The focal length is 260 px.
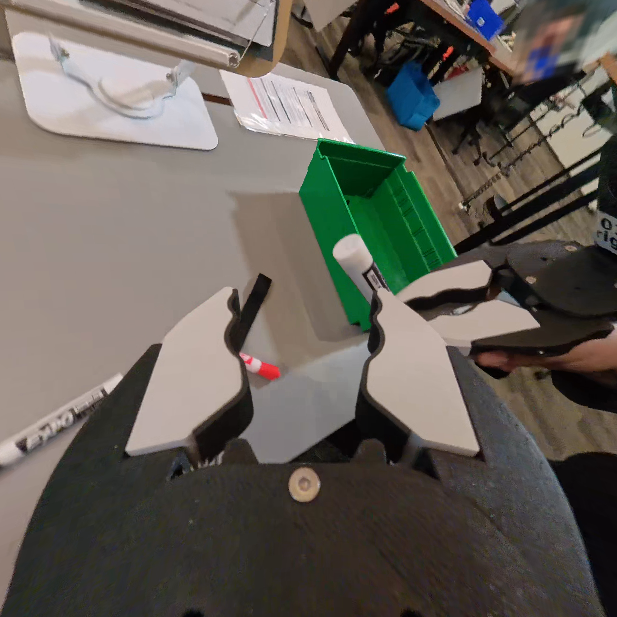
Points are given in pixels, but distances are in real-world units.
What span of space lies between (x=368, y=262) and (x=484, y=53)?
3334 millimetres

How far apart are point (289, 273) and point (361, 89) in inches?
110.48

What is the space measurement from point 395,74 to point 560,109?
2.425m

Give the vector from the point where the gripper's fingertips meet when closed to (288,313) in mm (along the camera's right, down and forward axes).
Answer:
(-27, 16, 236)

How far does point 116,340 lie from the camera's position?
10.76 inches

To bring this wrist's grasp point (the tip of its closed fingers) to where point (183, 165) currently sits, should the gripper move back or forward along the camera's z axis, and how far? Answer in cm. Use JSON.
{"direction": "forward", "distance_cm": 24.3}

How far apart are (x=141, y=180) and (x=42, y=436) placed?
310 mm

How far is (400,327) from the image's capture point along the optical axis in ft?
0.322

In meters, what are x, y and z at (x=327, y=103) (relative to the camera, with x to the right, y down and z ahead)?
(0.046, -0.504, 0.637)

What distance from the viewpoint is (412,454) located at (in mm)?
63

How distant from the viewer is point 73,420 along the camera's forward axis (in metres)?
0.231

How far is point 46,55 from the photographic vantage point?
0.343 m

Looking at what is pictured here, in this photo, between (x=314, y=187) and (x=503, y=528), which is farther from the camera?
(x=314, y=187)

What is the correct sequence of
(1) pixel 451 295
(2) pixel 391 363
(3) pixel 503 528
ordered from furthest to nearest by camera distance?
1. (1) pixel 451 295
2. (2) pixel 391 363
3. (3) pixel 503 528

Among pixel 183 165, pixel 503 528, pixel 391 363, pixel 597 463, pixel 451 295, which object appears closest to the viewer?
pixel 503 528

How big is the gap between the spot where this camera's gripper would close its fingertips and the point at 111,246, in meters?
0.286

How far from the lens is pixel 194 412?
67 mm

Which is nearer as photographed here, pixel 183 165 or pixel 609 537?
pixel 609 537

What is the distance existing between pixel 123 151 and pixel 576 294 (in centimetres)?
50.2

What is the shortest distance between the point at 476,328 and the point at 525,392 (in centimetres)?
226.8

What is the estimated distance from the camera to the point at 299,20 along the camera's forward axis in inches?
88.33

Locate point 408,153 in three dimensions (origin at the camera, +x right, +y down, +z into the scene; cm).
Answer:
(90.1, -139.7, 233.7)

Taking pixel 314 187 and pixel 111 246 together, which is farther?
pixel 314 187

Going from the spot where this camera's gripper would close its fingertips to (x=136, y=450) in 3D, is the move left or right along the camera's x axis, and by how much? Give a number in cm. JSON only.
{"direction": "left", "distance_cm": 3.8}

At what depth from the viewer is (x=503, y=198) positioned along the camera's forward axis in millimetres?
2786

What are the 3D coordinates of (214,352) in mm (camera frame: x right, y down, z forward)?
(-32, 15, 86)

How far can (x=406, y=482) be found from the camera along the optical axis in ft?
0.166
